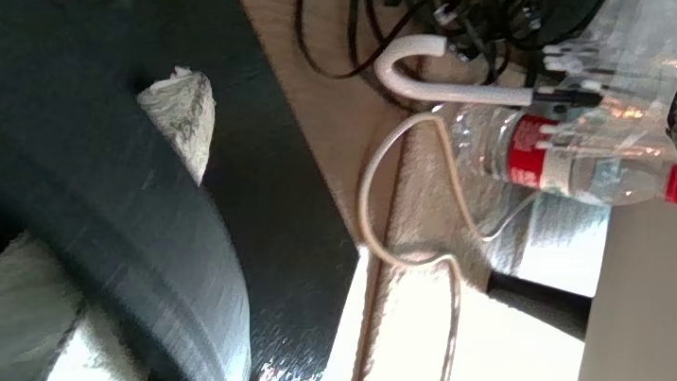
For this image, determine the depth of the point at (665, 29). 33.8 centimeters.
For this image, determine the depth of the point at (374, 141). 43.3 centimeters.
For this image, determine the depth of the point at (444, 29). 42.3 centimeters.
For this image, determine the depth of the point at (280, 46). 32.6 centimeters.
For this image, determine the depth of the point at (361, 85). 40.2 centimeters.
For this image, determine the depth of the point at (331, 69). 37.2 centimeters.
